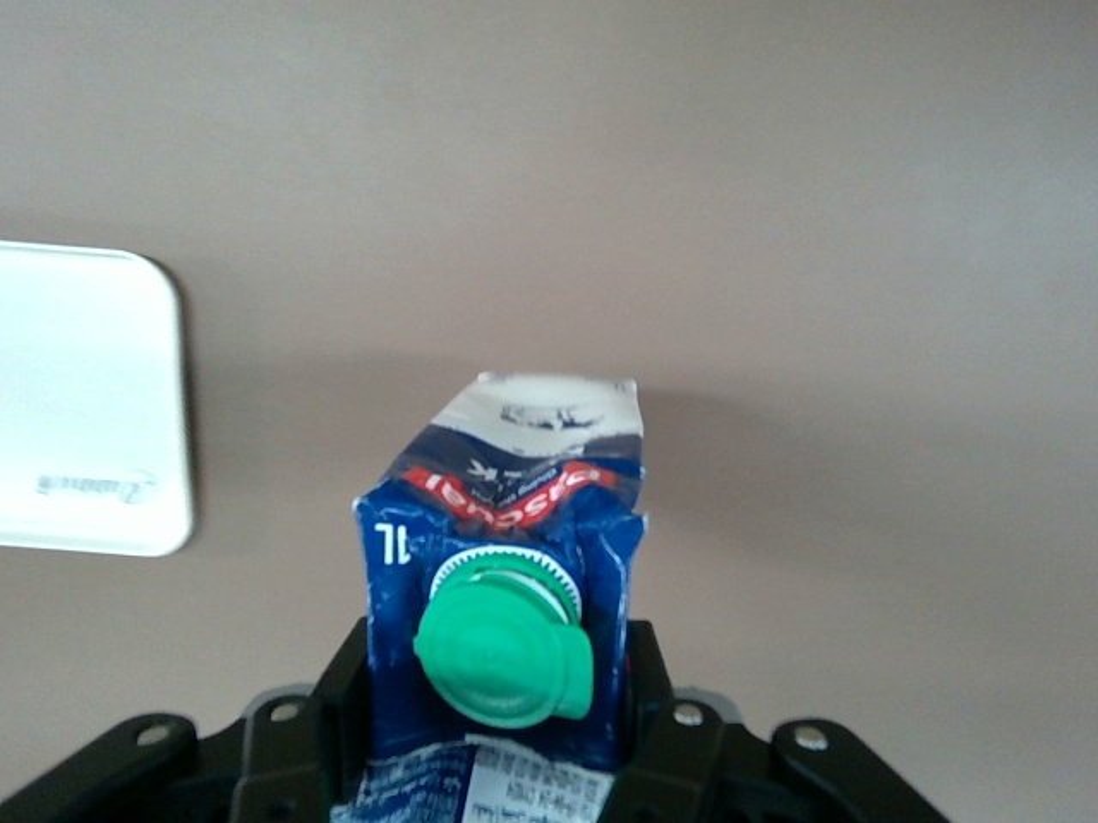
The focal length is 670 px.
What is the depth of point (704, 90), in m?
0.406
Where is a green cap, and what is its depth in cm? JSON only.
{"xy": [501, 643], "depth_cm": 12.0}
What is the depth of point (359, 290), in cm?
44.3
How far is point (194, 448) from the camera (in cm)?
47.4
